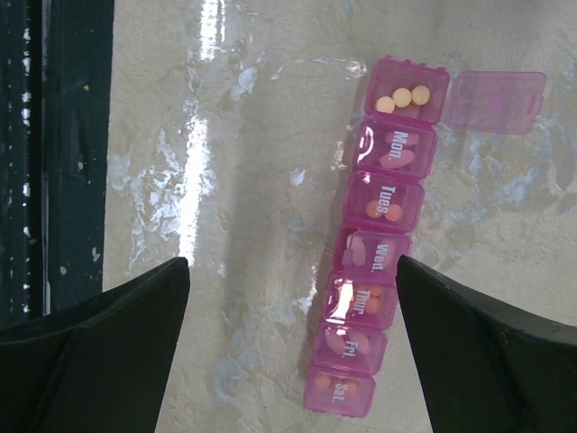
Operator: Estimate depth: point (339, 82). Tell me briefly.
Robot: From the lens, point (339, 82) is about 0.195 meters away.
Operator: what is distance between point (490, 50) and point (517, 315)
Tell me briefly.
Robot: distance from point (490, 50) to point (517, 315) is roughly 0.170 meters
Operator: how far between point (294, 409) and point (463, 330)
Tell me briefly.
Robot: The distance from point (294, 409) to point (463, 330) is 0.176 meters.
